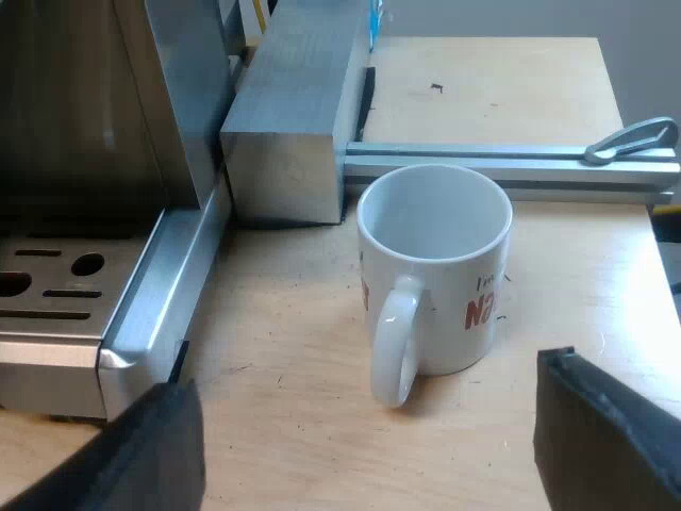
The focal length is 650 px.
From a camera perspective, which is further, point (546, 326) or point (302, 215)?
point (302, 215)

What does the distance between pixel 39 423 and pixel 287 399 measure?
0.140 metres

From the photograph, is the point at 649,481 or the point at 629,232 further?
the point at 629,232

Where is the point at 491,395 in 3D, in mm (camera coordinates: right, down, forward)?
(79, 72, 367)

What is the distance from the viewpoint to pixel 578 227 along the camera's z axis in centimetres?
46.4

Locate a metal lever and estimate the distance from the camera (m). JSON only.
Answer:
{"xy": [633, 138], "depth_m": 0.463}

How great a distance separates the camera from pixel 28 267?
381 millimetres

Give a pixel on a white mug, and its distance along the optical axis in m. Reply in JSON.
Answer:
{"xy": [434, 278], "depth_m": 0.319}

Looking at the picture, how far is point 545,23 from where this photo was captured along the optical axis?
0.999m

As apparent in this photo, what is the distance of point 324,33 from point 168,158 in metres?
0.203

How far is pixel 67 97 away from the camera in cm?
37.4

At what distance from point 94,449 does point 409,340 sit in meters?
0.235

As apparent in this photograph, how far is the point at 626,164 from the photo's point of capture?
461 millimetres

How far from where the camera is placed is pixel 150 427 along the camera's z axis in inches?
3.59

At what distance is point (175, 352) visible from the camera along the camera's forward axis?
371 millimetres

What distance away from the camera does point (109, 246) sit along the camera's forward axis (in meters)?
0.390

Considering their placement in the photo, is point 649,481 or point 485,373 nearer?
point 649,481

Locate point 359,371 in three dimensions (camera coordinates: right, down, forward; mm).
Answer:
(5, 61, 384)

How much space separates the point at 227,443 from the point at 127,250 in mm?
128
